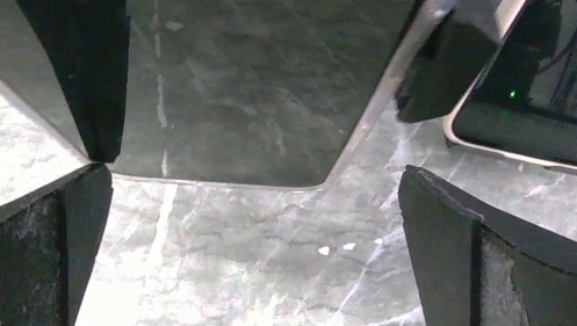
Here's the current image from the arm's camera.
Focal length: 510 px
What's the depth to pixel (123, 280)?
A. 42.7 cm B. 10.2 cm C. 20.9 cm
C

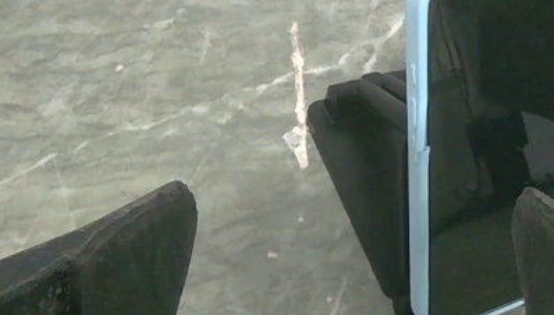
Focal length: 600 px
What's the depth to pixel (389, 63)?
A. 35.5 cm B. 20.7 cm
A

